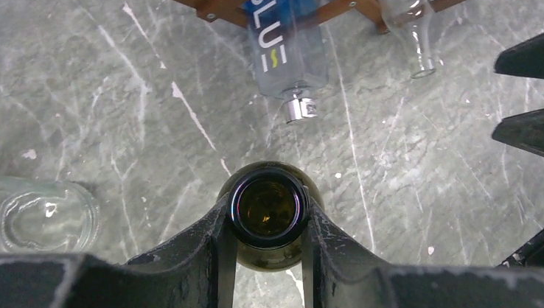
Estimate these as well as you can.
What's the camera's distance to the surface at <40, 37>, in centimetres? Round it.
I'd estimate 39 cm.
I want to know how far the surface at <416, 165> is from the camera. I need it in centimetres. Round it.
Approximately 42 cm.
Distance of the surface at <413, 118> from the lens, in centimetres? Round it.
Depth: 43 cm.
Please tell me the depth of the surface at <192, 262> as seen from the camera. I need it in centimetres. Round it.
That's 7 cm.
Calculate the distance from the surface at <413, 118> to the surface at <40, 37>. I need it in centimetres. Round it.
Roughly 48 cm.
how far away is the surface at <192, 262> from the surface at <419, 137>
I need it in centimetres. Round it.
Roughly 42 cm.
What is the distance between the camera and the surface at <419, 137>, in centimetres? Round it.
I'd estimate 43 cm.
